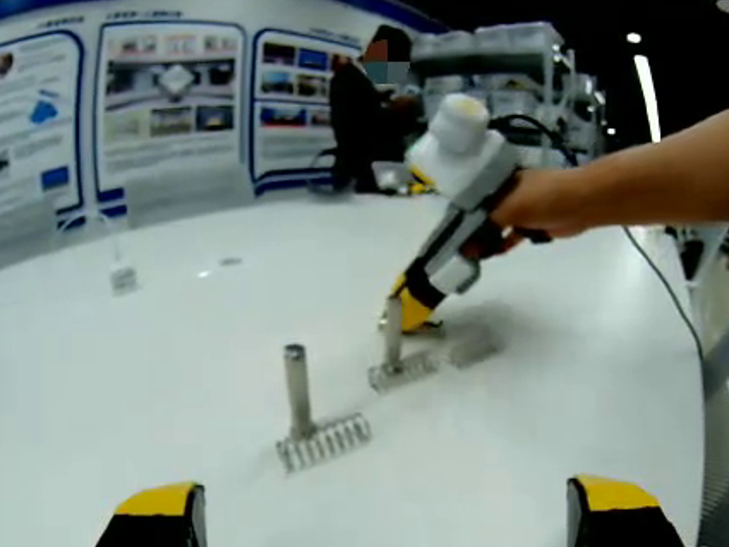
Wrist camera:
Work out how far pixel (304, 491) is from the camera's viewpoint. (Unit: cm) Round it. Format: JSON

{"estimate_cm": 16}

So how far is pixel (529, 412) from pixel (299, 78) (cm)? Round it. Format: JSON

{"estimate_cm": 263}

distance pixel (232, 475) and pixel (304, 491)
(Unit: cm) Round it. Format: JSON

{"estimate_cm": 4}

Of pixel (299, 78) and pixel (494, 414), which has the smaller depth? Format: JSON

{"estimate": "pixel (494, 414)"}

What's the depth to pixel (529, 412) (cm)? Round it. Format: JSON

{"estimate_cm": 21}

